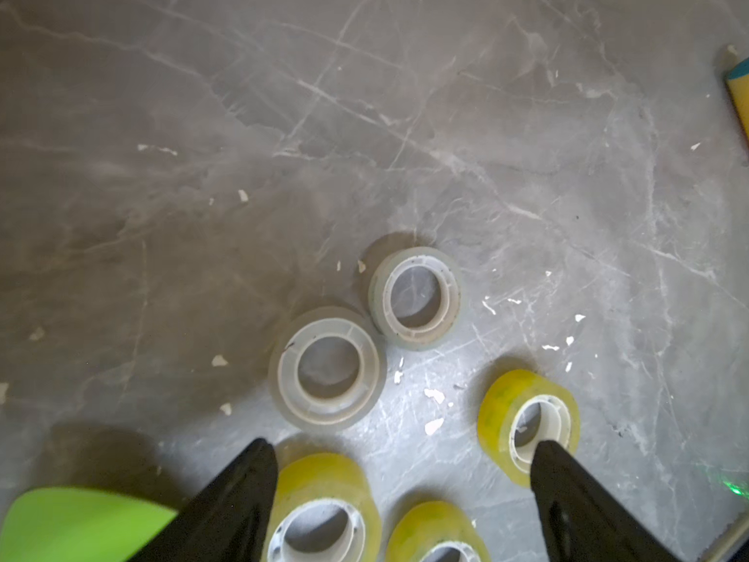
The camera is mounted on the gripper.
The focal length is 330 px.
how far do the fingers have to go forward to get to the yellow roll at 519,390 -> ~0.052 meters.
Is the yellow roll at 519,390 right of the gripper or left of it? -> Right.
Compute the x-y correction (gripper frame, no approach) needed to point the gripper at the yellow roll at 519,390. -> Right by 0.057 meters, down by 0.027 meters.
